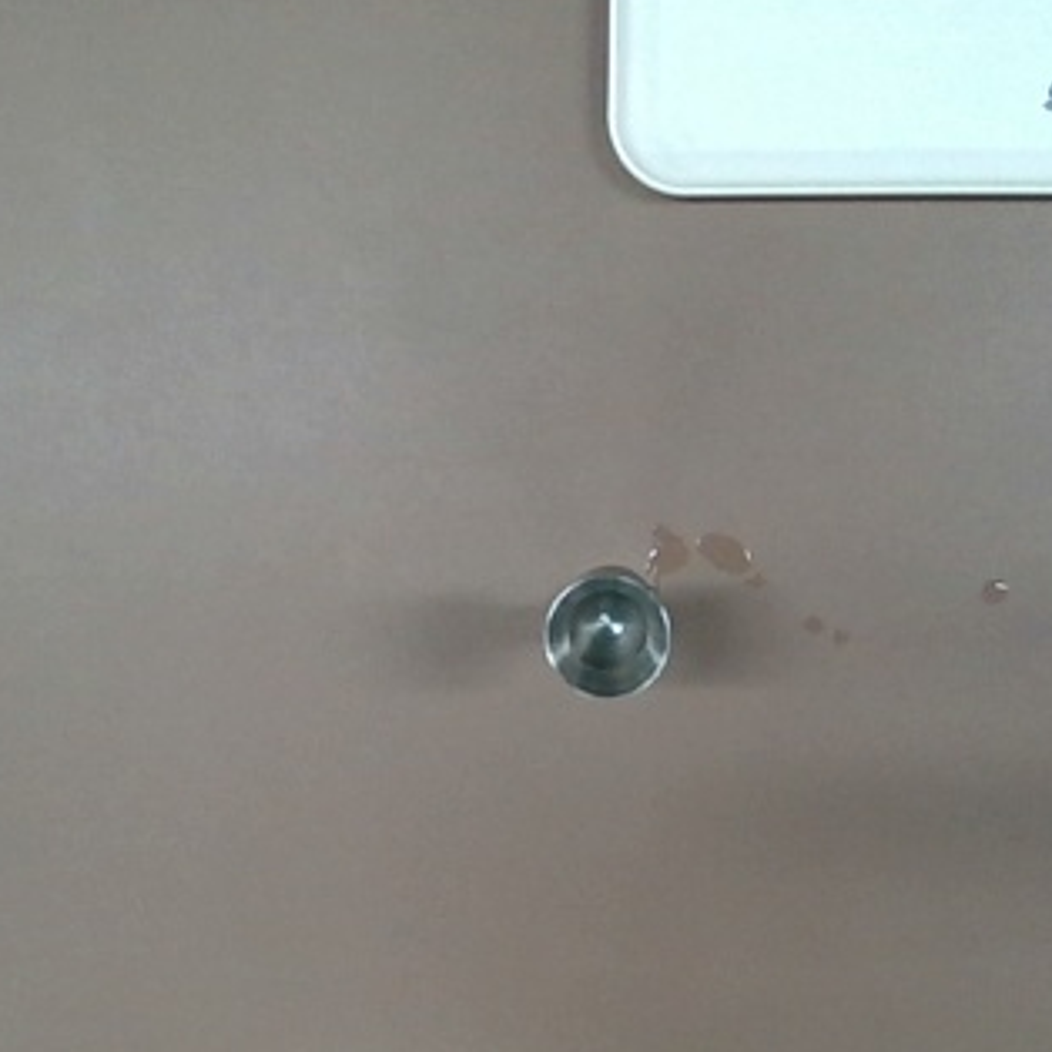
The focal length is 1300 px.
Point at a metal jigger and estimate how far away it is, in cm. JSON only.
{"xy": [608, 624], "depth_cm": 49.1}
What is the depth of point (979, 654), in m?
0.60
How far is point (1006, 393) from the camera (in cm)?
58.2
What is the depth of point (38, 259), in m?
0.60
